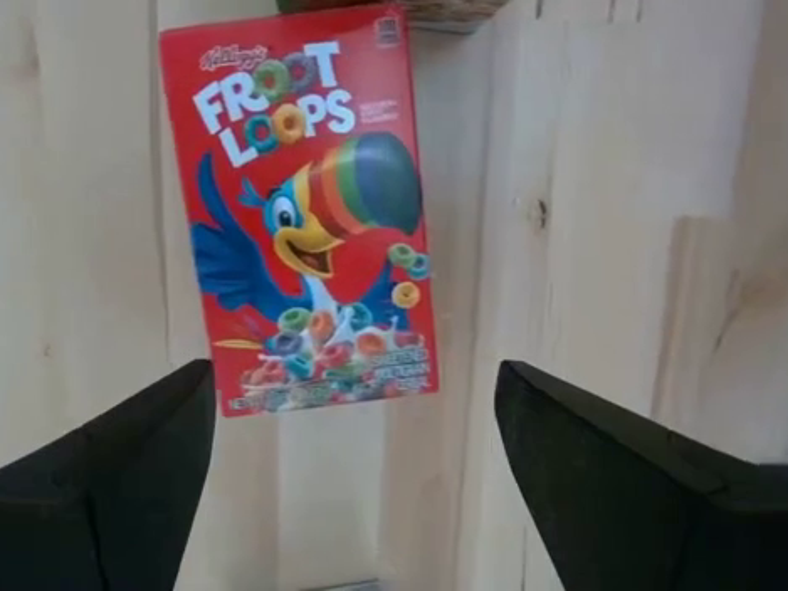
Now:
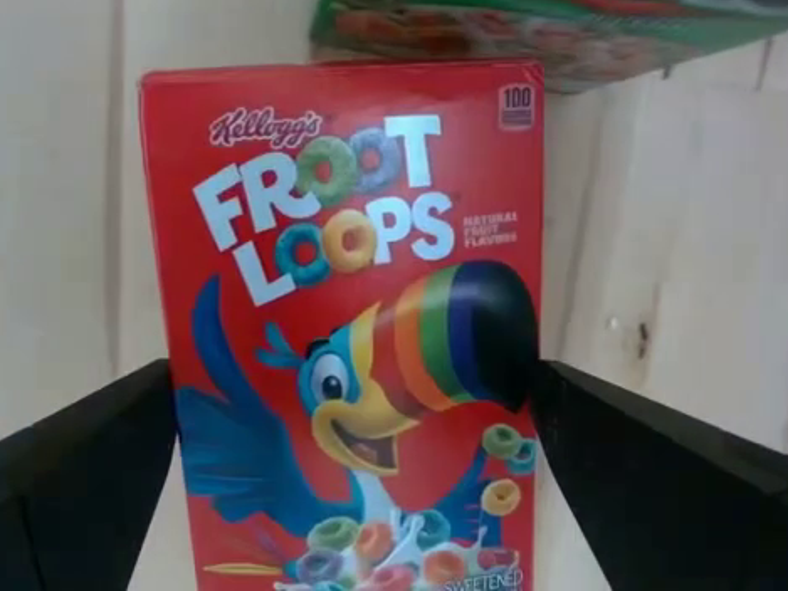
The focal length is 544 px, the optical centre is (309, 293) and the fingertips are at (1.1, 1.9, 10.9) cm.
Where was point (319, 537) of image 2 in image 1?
[285, 321]
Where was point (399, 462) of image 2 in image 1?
[332, 269]
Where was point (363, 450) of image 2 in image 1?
[309, 260]
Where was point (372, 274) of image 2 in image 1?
[304, 144]
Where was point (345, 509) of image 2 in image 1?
[300, 302]
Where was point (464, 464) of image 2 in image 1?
[377, 271]
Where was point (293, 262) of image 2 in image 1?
[255, 139]
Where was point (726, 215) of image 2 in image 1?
[597, 117]
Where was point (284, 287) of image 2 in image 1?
[251, 155]
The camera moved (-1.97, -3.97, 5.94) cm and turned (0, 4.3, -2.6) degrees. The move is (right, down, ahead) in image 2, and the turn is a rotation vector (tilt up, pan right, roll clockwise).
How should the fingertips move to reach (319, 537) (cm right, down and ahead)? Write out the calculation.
Same point in image 1: (285, 321)
Lens distortion: small
With the camera's turn undone = (285, 321) rotated by (0, -4.3, 2.6) degrees = (243, 319)
Parallax in y = 319 − 537 = -218 px
Pixels from centre = 319 − 293 = 26 px
Depth = (focal length × move down − pixels from centre × move ahead) / parallax = (544 × (-3.97) − 26 × 5.94) / (-218) = (-2159.68 − 154.44) / (-218) = -2314.12 / (-218) = 10.6 cm
Right of the camera = (x − centre x) × depth / focal length = (319 − 309) × 10.6 / 544 = 0.2 cm
Down from the camera = (y − centre y) × depth / focal length = (537 − 293) × 10.6 / 544 = 4.8 cm
From the fingertips = (right, down, depth) − fingertips = (0.2, 4.8, 10.6) − (1.1, 1.9, 10.9) = (-0.9, 2.9, -0.3) cm
Between the fingers? no
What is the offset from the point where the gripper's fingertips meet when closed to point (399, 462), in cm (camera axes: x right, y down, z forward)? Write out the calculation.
Same point in image 1: (332, 269)
Lens distortion: small
With the camera's turn undone = (332, 269) rotated by (0, -4.3, 2.6) degrees = (292, 269)
Parallax in y = 269 − 462 = -193 px
Pixels from centre = 269 − 293 = -24 px
Depth = (focal length × move down − pixels from centre × move ahead) / parallax = (544 × (-3.97) − (-24) × 5.94) / (-193) = (-2159.68 − (-142.56)) / (-193) = -2017.12 / (-193) = 10.5 cm
Right of the camera = (x − centre x) × depth / focal length = (399 − 309) × 10.5 / 544 = 1.7 cm
Down from the camera = (y − centre y) × depth / focal length = (462 − 293) × 10.5 / 544 = 3.3 cm
From the fingertips = (right, down, depth) − fingertips = (1.7, 3.3, 10.5) − (1.1, 1.9, 10.9) = (0.6, 1.4, -0.4) cm
Between the fingers? maybe
